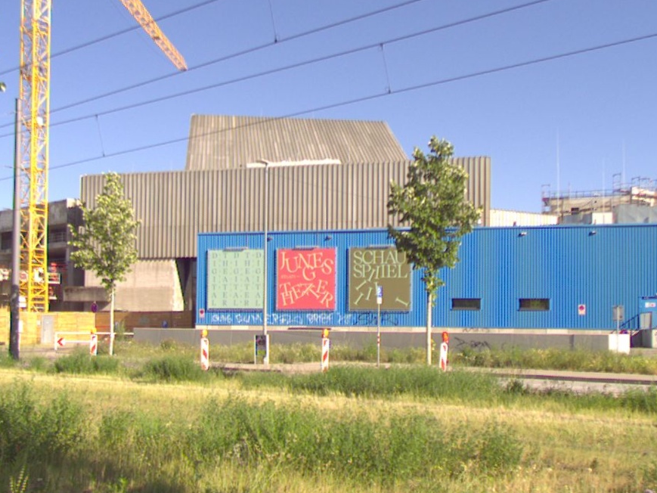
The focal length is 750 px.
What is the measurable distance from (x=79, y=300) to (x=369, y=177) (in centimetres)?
3281

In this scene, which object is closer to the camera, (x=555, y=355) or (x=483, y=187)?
(x=555, y=355)

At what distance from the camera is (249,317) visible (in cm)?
5446

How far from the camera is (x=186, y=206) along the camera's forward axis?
77406 mm

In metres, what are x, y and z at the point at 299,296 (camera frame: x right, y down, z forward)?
(-2.14, 3.52, 53.86)

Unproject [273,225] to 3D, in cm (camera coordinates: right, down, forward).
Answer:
(-558, -199, 7531)

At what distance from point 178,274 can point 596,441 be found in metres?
71.3

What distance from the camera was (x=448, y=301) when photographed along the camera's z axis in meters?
51.9

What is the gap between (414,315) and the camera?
5223 cm

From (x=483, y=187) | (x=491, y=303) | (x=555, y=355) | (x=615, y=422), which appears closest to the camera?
(x=615, y=422)

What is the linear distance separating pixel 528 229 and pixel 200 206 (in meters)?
36.9

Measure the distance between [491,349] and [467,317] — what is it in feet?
63.5

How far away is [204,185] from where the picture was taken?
254 ft

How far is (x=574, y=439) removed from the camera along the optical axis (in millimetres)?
9540

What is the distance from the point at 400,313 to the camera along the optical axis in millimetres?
52308

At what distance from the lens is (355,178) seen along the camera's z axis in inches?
2924

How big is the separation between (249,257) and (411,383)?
133 feet

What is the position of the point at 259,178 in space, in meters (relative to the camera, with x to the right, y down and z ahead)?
(-7.01, -6.54, 76.18)

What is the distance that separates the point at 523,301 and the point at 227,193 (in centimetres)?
3581

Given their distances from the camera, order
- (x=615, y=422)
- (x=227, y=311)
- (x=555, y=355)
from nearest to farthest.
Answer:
(x=615, y=422) → (x=555, y=355) → (x=227, y=311)

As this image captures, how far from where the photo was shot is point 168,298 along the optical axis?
76.9 meters

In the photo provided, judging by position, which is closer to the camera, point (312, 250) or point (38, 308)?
point (312, 250)

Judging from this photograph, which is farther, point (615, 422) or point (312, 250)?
point (312, 250)
